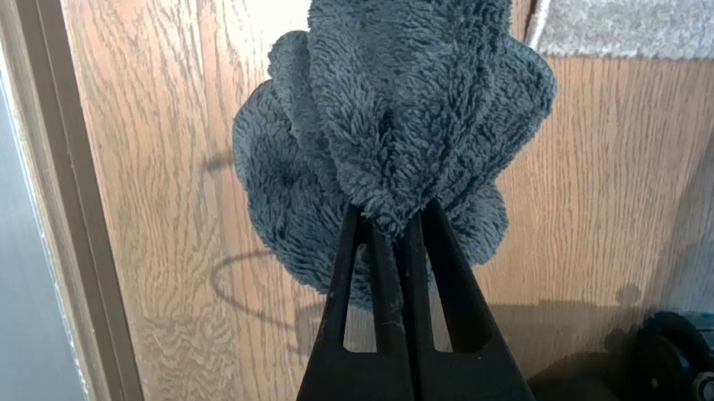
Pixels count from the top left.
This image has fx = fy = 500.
Tell me the distance from the viewpoint to the surface at (176, 235). Use cm. Just the number. -> 54.0
How far away does the surface at (31, 309) sit from the point where this was shot? Use cm. Just the number. -> 44.4
Looking at this photo, what's the depth of the surface at (254, 375)? Use cm. Just the number. -> 61.1
Check whether the distance from the camera to the surface at (628, 346) is below 110 centimetres. -> Yes
Distance from the surface at (628, 346) to the surface at (254, 375)? Use cm. Just the number. -> 45.5
Depth of the surface at (70, 224) from the viewer? Use cm. Just the number. -> 47.3
what depth is the surface at (552, 37) at
Use cm. Just the number. -> 46.7
Give an estimate of the distance between the surface at (31, 309) and the surface at (70, 224). Use cm. Just the number. -> 8.5
